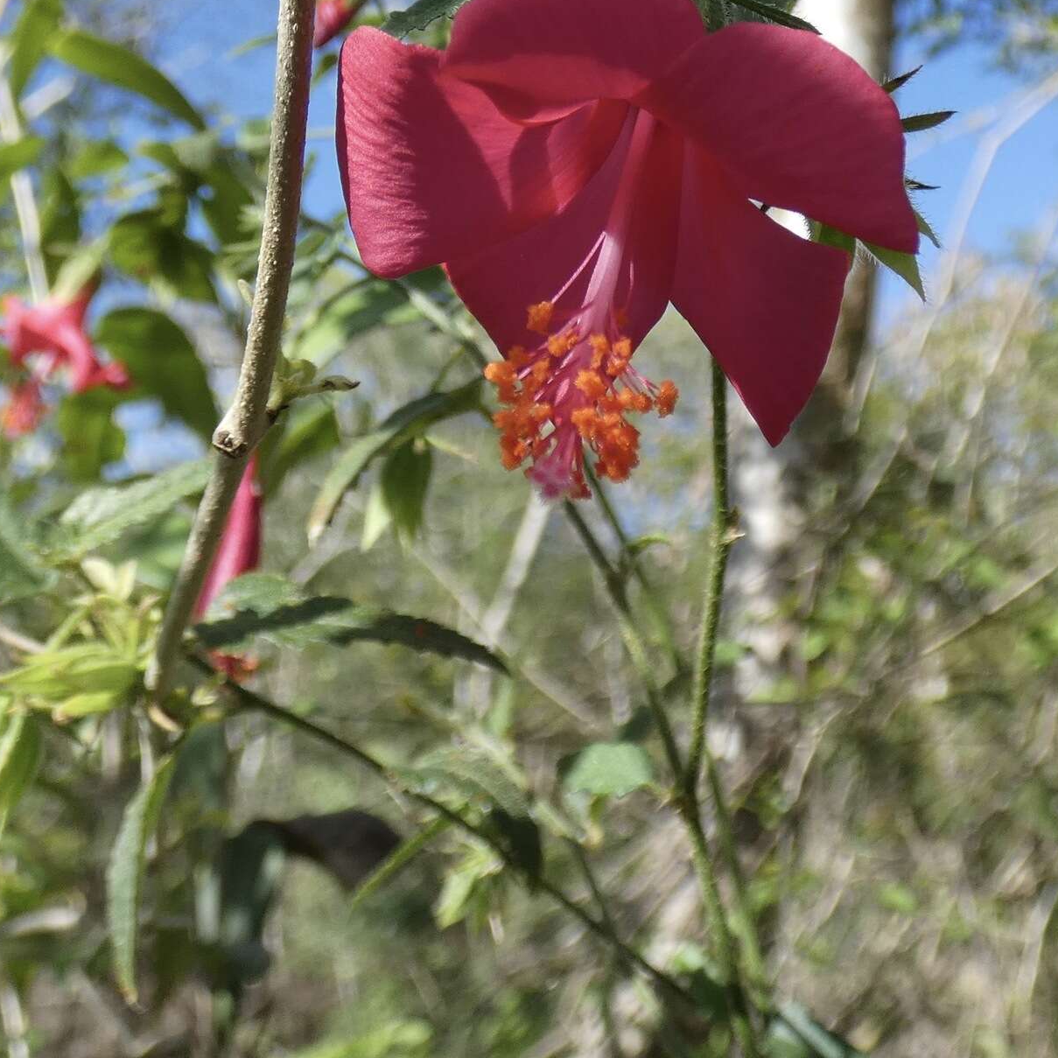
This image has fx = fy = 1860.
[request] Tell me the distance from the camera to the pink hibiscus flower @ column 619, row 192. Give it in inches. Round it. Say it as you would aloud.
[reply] ten inches
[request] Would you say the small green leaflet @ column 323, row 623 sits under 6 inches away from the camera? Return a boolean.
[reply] false
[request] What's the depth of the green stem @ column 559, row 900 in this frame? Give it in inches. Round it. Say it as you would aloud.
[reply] ten inches
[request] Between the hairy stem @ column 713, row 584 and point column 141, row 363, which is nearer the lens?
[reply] the hairy stem @ column 713, row 584
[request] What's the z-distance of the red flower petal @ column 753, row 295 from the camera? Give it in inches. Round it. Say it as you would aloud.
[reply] ten inches
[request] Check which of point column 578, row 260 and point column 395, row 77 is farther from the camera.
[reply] point column 578, row 260
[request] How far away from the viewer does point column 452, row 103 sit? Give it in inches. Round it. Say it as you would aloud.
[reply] nine inches
